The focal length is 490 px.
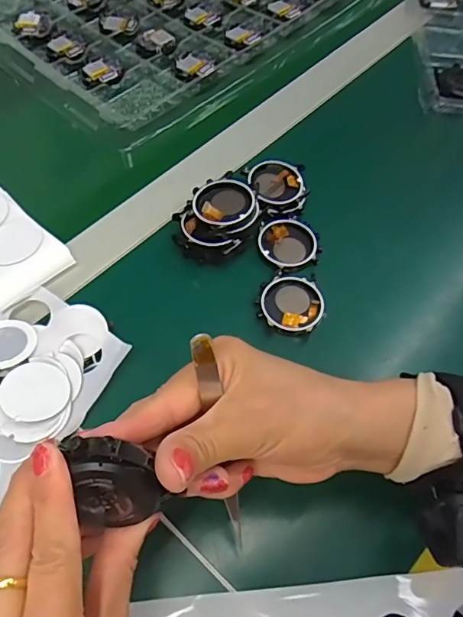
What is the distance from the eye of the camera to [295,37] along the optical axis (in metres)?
0.539

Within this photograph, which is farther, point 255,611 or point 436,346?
point 436,346

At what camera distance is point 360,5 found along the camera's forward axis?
56.9 centimetres

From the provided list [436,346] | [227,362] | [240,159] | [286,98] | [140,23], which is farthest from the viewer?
[436,346]

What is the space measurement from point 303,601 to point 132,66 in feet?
1.564

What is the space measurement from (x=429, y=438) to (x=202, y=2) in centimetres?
52.4

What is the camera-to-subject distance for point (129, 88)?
48.1 centimetres

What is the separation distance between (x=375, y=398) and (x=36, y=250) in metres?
0.267

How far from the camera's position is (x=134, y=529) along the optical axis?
202 mm

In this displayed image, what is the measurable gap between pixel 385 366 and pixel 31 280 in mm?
569

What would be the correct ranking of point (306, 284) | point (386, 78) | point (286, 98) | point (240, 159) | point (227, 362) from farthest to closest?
point (386, 78) > point (286, 98) > point (240, 159) > point (306, 284) > point (227, 362)

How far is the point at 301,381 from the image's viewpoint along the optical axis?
0.225 meters

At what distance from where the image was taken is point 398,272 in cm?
70.4

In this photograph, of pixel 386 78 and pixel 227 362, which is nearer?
pixel 227 362

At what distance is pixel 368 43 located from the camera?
532mm

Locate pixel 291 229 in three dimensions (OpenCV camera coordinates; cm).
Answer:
(4.7, -6.2, 39.3)

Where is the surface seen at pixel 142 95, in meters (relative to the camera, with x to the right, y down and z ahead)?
(-0.084, -0.202, 0.477)

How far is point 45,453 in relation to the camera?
0.181m

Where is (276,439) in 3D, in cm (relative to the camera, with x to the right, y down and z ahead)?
(1.9, 5.5, 20.6)

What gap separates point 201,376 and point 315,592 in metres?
0.146

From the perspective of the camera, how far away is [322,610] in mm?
257

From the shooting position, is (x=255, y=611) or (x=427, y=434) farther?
(x=255, y=611)

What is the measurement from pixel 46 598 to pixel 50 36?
1.751 feet
